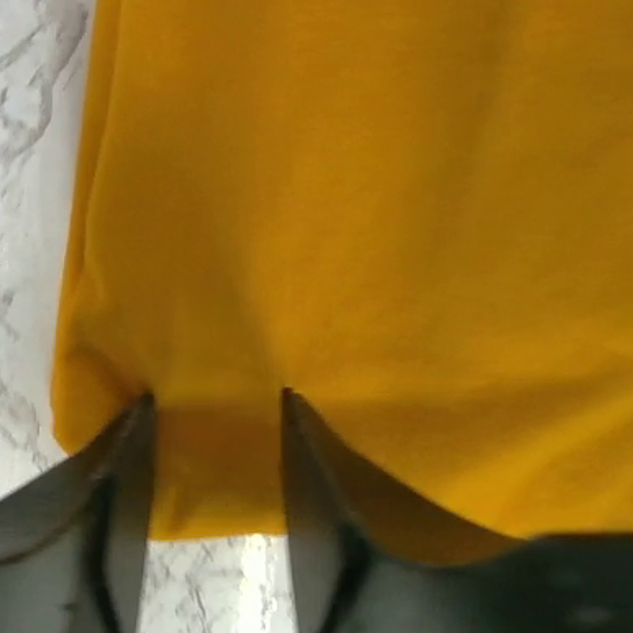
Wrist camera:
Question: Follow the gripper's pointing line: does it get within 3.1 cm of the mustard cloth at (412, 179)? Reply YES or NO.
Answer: NO

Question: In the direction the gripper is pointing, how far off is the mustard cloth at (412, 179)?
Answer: In the gripper's forward direction, the gap from the tips to the mustard cloth at (412, 179) measures 1.3 in.

